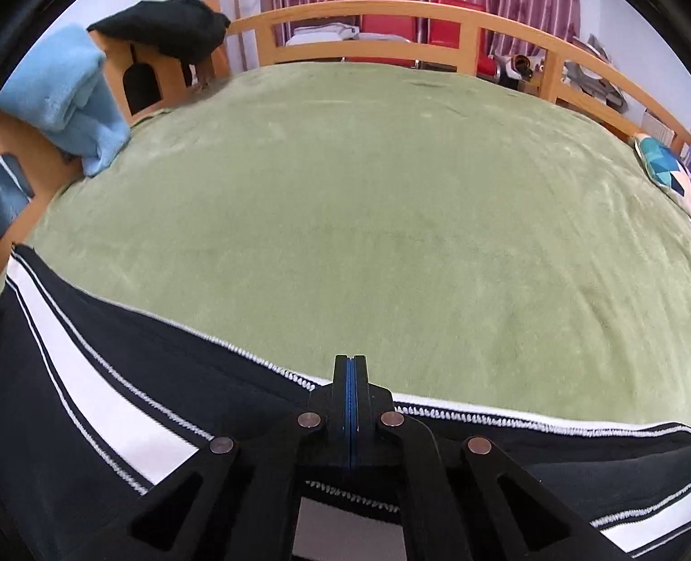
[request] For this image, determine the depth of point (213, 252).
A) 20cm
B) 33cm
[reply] A
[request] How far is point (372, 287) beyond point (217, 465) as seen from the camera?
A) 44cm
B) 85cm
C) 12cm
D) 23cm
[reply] C
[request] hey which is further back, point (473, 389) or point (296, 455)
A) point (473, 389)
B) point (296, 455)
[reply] A
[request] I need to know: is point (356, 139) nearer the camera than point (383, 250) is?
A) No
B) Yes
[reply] A
